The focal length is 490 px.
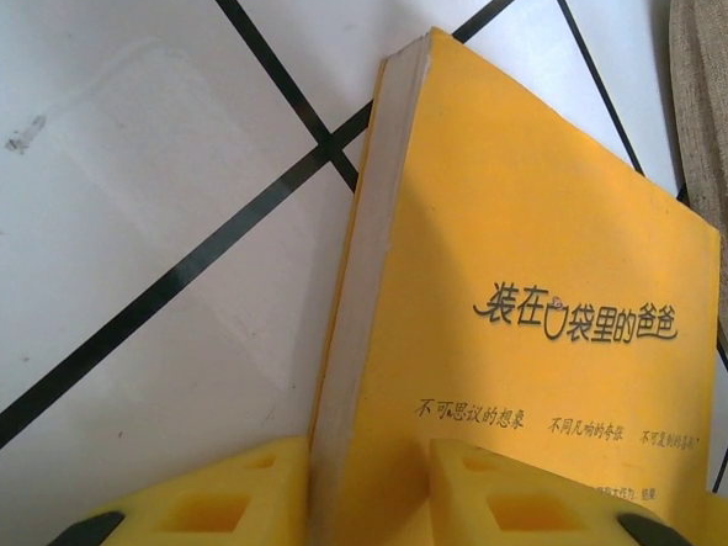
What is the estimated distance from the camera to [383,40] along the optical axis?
11.1 centimetres

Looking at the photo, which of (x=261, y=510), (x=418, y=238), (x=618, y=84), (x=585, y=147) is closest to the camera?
(x=261, y=510)

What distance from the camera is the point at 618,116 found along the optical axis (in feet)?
0.543

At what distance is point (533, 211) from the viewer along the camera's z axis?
0.112m

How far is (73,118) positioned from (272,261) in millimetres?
40

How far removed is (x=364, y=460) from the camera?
8.5 cm

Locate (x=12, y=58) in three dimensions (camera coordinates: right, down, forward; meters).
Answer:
(-0.052, -0.032, 0.072)

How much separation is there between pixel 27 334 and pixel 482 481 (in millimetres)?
71

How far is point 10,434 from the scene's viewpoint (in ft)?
0.228

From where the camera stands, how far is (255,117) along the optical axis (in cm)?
9.3

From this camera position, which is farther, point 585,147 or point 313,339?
point 585,147

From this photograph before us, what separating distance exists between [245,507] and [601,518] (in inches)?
1.94

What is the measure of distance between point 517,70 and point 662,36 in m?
0.091

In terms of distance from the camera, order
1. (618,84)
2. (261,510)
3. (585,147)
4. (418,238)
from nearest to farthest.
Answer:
(261,510), (418,238), (585,147), (618,84)

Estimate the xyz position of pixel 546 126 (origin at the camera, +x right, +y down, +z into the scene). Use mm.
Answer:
(43, -35, 116)

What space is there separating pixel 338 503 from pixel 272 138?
0.223 ft

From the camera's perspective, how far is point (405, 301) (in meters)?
0.093

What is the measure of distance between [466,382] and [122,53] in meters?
0.087

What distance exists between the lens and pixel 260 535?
0.060 m

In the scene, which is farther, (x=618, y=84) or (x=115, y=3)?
(x=618, y=84)

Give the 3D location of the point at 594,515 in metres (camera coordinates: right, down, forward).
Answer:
(0.031, 0.032, 0.064)

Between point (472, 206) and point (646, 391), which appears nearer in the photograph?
point (472, 206)

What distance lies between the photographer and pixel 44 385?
0.072 metres
